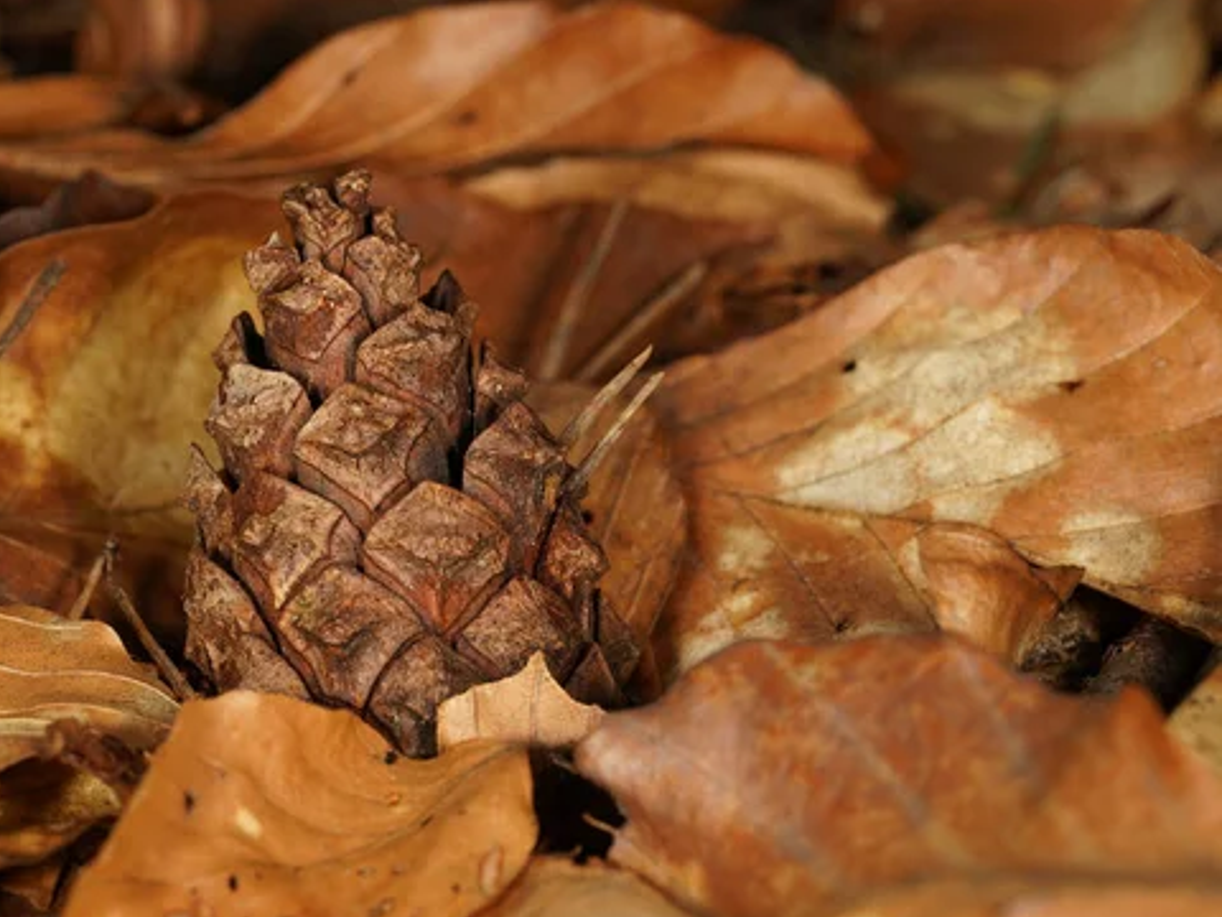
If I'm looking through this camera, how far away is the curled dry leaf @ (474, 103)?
0.280 m
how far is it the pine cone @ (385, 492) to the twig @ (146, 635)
0.024 m
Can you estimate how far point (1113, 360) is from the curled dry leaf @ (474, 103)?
0.084 m
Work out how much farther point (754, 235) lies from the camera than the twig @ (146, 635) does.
0.076 m
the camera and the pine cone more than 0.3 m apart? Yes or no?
no
